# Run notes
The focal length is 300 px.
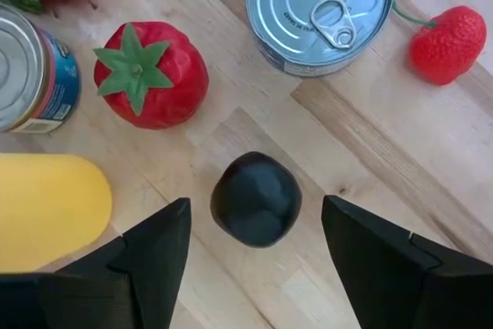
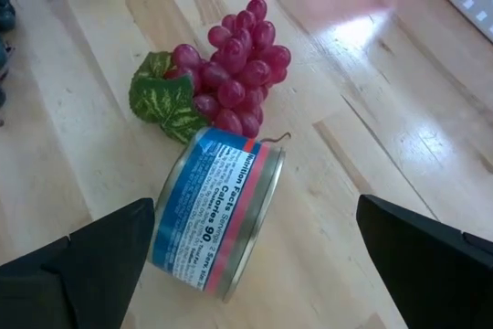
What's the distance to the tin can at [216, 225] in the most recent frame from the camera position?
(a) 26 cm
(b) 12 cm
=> b
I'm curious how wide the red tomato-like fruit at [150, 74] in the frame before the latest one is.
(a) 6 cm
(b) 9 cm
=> a
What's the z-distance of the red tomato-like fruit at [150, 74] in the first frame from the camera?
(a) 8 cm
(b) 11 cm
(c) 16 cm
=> c
